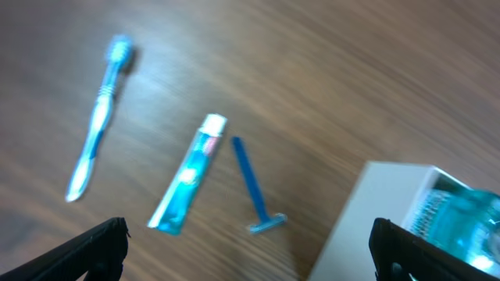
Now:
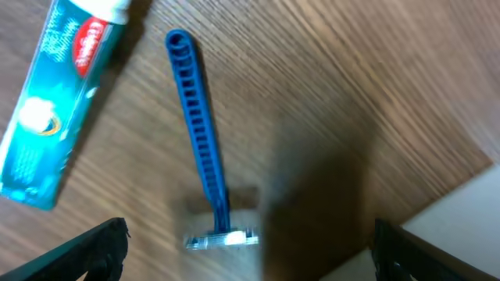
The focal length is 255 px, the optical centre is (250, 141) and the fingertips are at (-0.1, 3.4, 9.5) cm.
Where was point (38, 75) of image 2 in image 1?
[193, 158]
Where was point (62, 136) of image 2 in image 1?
[194, 185]
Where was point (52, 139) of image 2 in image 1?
[190, 186]
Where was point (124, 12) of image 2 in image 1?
[221, 133]
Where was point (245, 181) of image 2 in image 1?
[270, 196]
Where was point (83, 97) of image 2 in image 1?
[205, 166]
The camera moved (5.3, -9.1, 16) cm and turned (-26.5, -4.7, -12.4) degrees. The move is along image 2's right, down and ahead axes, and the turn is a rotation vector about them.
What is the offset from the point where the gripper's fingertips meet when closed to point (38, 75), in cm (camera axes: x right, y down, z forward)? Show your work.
Same point in image 1: (193, 158)
Lens distortion: small
With the camera's turn undone = (193, 158) rotated by (26.5, 4.7, 12.4) degrees = (222, 24)
Shift in x = 222 - 38 = 184 px
Pixels from centre = 222 - 250 = -28 px
Depth = (focal length * move right - pixels from centre * move ahead) / shift = (255 * 5.3 - (-28) * 16) / 184 = (1351.5 - (-448)) / 184 = 1799.5 / 184 = 9.8 cm
Right of the camera ≈ -8.3 cm
Down from the camera ≈ -2.6 cm
From the fingertips = (right, down, depth) - fingertips = (-8.3, -2.6, 9.8) - (-0.1, 3.4, 9.5) = (-8.2, -6.0, 0.3) cm
Is that point where the fingertips would close? no
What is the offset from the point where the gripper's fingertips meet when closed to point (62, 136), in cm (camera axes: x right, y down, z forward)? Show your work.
Same point in image 1: (194, 185)
Lens distortion: small
With the camera's turn undone = (194, 185) rotated by (26.5, 4.7, 12.4) degrees = (219, 54)
Shift in x = 219 - 62 = 157 px
Pixels from centre = 219 - 250 = -31 px
Depth = (focal length * move right - pixels from centre * move ahead) / shift = (255 * 5.3 - (-31) * 16) / 157 = (1351.5 - (-496)) / 157 = 1847.5 / 157 = 11.8 cm
Right of the camera = (x - centre x) * depth / focal length = (62 - 250) * 11.8 / 255 = -8.7 cm
Down from the camera = (y - centre y) * depth / focal length = (136 - 141) * 11.8 / 255 = -0.2 cm
From the fingertips = (right, down, depth) - fingertips = (-8.7, -0.2, 11.8) - (-0.1, 3.4, 9.5) = (-8.6, -3.6, 2.3) cm
Is that point where the fingertips would close? no
